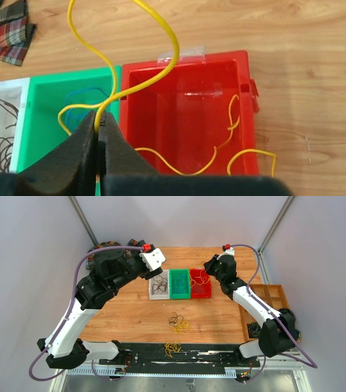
Next: the spot at column 117, row 146 or the red bin located at column 189, row 117, which is closer to the camera?
the spot at column 117, row 146
I want to know how far the spot at column 276, row 131 is from the camera.
13.4 inches
Please tell me the depth of the spot at column 78, row 105 as seen from the camera.
15.4 inches
How far from the camera would you say the spot at column 115, row 102 is?
12.4 inches
